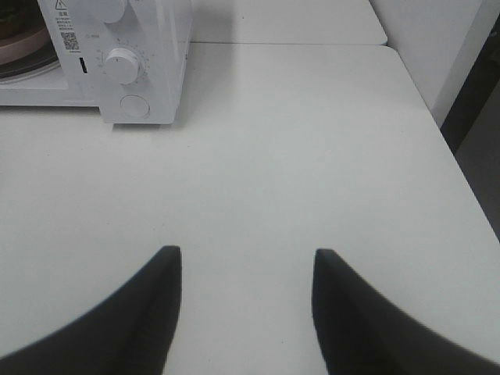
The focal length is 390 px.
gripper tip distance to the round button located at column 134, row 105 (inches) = 16.0
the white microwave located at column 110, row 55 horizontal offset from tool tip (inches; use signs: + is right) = -5.7
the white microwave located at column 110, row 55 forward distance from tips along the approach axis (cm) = 34.5
